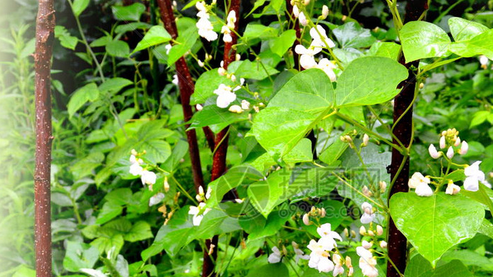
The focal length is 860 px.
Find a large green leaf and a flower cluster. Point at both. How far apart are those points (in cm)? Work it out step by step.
Large green leaf: at (435, 221), depth ≈ 93.1 cm
Flower cluster: at (449, 153), depth ≈ 104.1 cm
Difference across the image ≈ 8.7 cm
Depth difference = 104.1 - 93.1 = 11.0 cm
Distance = √(difference across the image² + depth difference²) = √(8.7² + 11.0²) = 14.0 cm
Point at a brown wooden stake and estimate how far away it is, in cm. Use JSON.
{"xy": [42, 154], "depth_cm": 119.8}
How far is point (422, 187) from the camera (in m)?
0.986
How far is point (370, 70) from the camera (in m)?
0.925
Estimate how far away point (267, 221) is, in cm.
130.5
